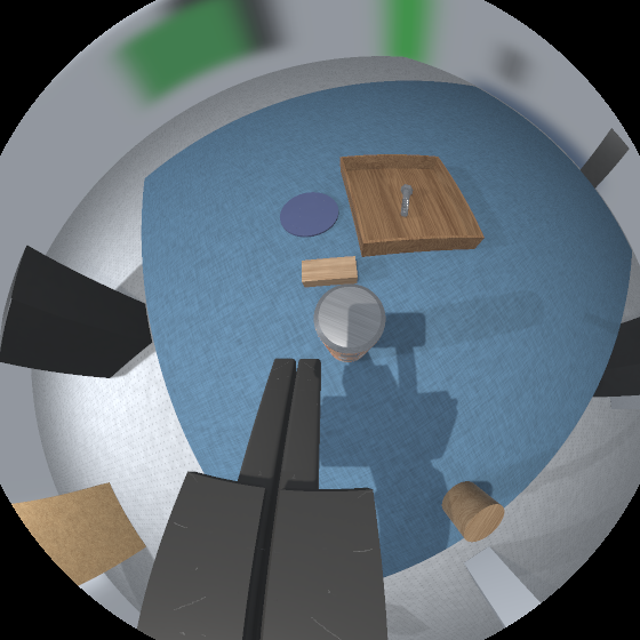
1. Checking: how far is the point at x=453, y=386 from the can near x=349, y=321?
That's roughly 20.7 cm.
2. Can you tell me whether the coaster near x=309, y=214 or the can near x=349, y=321 is closer to the camera?
That's the can.
3. Depth estimate for the block near x=329, y=271, please.
It's roughly 29.1 cm from the lens.
4. From this vantage point, how far off is the point at x=397, y=431?
I'd say 25.2 cm.
5. How far is the bolt near x=406, y=193 from where the picture was taken?
31.5 cm, roughly.
6. which one is more distant the cylinder near x=471, y=509 or the tray near x=425, y=207
Looks like the tray.
7. Find the distance between the point at x=257, y=308 and the camera.
It's roughly 31.3 cm from the lens.
